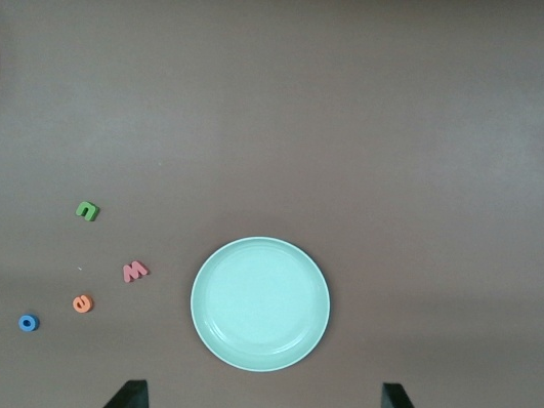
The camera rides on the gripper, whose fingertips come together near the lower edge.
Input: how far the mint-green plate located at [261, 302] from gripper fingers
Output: 422 millimetres.
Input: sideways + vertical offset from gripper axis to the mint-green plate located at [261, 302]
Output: Left: 33 millimetres, down: 70 millimetres.
